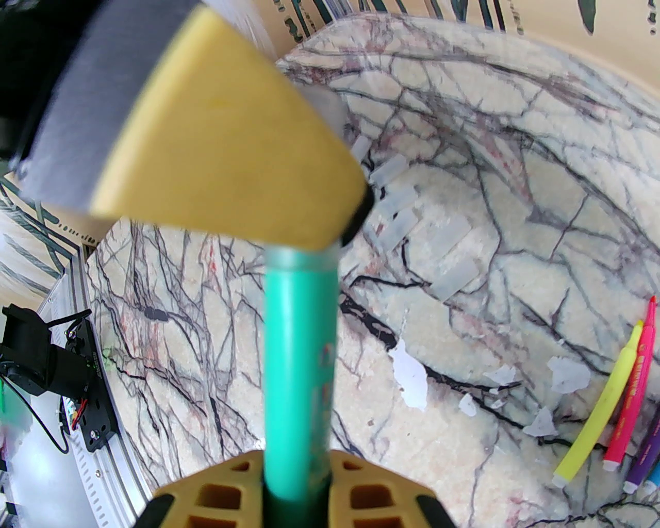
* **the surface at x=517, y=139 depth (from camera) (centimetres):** 25.1
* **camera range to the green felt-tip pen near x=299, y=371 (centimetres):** 6.3
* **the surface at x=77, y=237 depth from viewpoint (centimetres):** 56.4
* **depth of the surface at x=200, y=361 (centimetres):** 30.6
